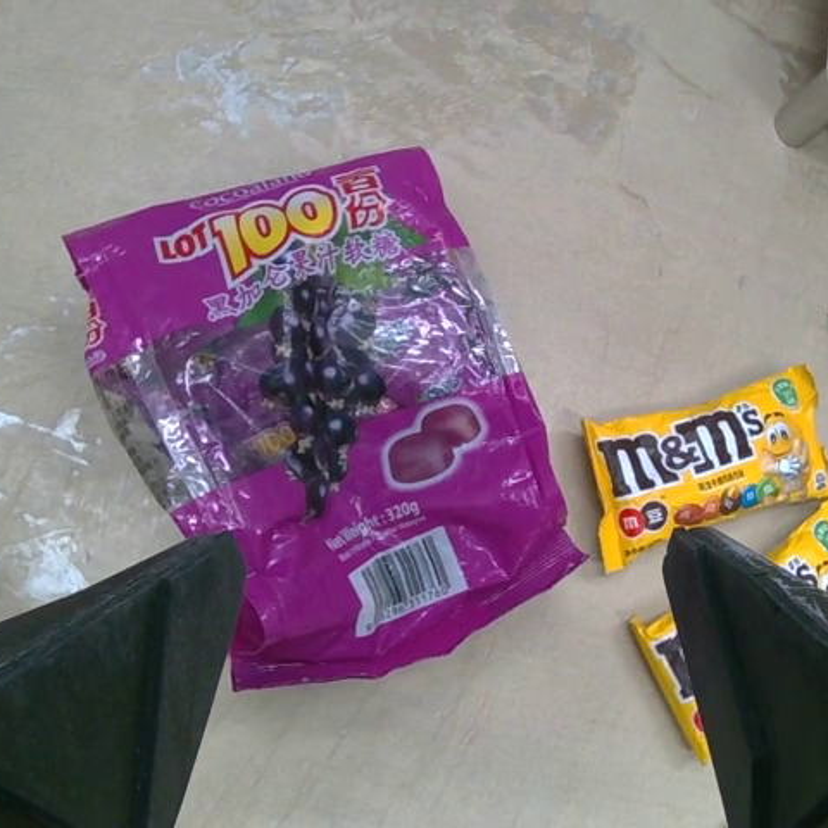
If the hand keeps moving straight where it points, how far until the fingertips are level with the purple bag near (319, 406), in cm? A rough figure will do. Answer: 8 centimetres
Lateral offset direction of the purple bag relative to the TCP: left or right? Answer: Left
